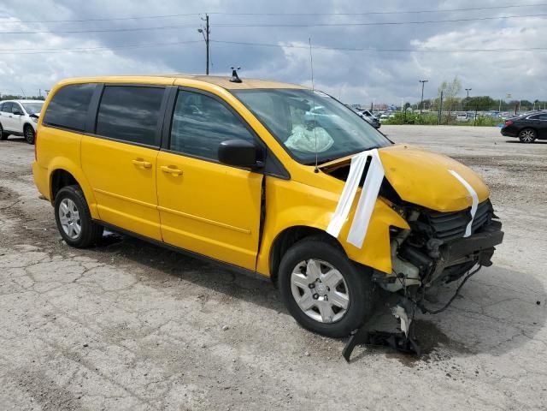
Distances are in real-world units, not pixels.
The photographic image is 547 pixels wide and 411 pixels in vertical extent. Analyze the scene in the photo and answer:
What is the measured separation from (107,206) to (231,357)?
235cm

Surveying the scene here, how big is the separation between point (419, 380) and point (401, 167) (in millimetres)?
1389

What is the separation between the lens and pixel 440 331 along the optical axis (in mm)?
3598

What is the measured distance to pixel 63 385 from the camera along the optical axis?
2.90m

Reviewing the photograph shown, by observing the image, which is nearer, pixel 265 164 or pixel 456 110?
pixel 265 164

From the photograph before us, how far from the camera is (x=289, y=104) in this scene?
13.6ft

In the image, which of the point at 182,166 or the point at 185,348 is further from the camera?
the point at 182,166

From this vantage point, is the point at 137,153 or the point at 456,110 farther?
the point at 456,110

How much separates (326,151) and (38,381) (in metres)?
2.55

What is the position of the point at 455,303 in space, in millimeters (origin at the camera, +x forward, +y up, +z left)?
(4082, -845, -1568)

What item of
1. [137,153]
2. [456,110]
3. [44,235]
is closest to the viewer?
[137,153]

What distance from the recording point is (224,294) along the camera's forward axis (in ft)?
13.9

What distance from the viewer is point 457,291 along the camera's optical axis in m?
3.75

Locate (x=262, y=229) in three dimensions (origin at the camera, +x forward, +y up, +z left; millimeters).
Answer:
(3629, -187, 82)

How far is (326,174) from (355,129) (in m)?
1.15

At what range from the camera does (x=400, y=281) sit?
317 cm

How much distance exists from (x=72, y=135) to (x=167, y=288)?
2031 mm

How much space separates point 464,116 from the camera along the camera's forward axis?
177 ft

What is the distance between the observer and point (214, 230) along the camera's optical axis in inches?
154

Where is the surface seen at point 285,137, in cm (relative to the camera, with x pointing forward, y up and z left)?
(367, 53, -9)

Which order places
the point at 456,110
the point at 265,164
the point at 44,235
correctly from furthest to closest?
the point at 456,110 > the point at 44,235 > the point at 265,164

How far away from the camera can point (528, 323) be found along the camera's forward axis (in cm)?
374

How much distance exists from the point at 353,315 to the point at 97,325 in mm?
1950
